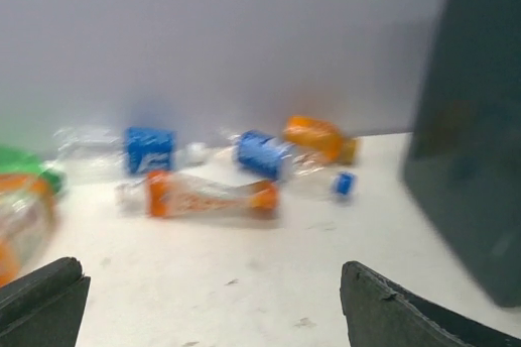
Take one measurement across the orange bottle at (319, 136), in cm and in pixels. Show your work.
True span: about 11.6 cm
Edges: (287, 121), (355, 154)
Apparent span = sqrt((355 - 287)^2 + (154 - 121)^2) = 76 px
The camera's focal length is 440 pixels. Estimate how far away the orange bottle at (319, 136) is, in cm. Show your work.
Depth = focal length * true span / apparent span = 440 * 11.6 / 76 = 67.2 cm
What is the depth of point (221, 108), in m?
0.667
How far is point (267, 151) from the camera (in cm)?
62.1
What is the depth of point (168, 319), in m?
0.470
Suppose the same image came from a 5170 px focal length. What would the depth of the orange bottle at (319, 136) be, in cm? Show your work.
Depth = focal length * true span / apparent span = 5170 * 11.6 / 76 = 789.1 cm
